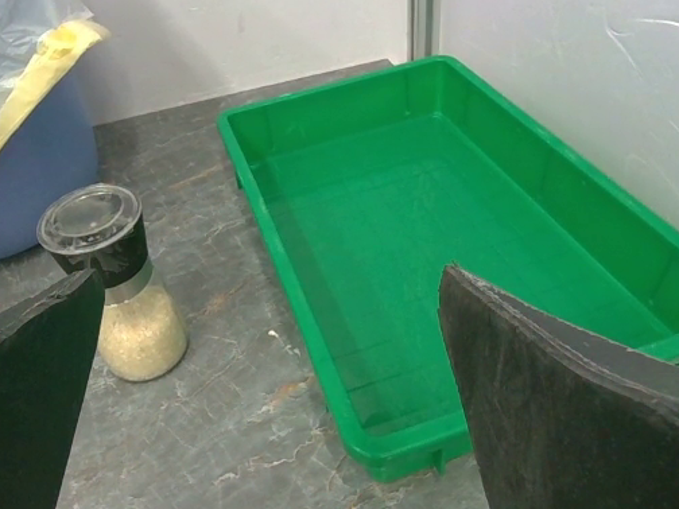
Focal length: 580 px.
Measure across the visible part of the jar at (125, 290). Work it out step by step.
Actual size ≈ 14.0 cm
Opposite edges: (73, 191), (168, 371)
Apparent size = √((168 - 73)² + (371 - 191)²) = 204 px
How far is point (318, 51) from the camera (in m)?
0.721
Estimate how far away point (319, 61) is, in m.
0.731
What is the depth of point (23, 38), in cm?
40.2
